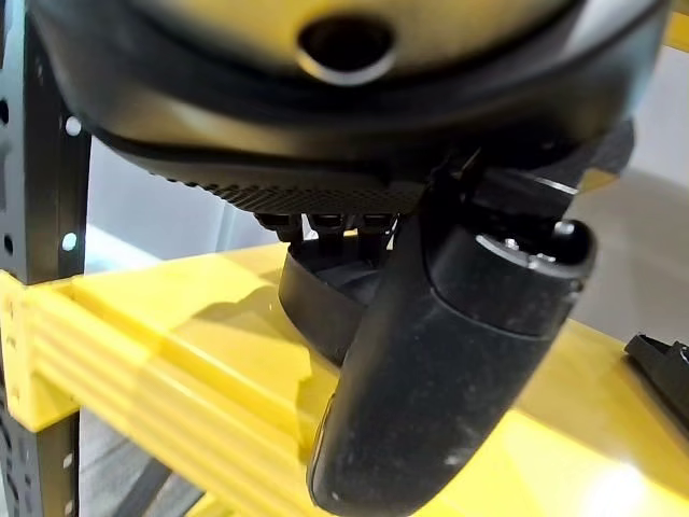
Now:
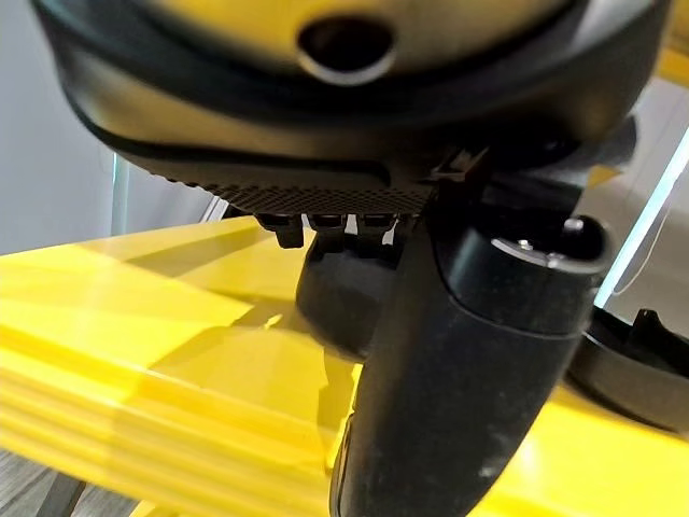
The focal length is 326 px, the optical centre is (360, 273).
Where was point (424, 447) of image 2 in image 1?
on the gripper
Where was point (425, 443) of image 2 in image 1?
on the gripper
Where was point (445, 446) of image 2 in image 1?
on the gripper
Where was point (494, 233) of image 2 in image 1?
on the gripper
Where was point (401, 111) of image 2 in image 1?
on the gripper
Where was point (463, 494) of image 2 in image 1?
on the gripper
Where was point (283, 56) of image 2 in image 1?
on the gripper
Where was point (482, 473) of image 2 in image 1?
on the gripper
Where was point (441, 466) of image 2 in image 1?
on the gripper
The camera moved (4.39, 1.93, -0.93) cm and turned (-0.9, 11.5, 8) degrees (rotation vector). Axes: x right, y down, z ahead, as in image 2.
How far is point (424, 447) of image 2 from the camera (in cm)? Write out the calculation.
In image 1: it moves with the camera, so can't triangulate
Depth ~ 6.4 cm
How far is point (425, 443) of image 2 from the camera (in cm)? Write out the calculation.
In image 1: it moves with the camera, so can't triangulate
Depth ~ 6.3 cm
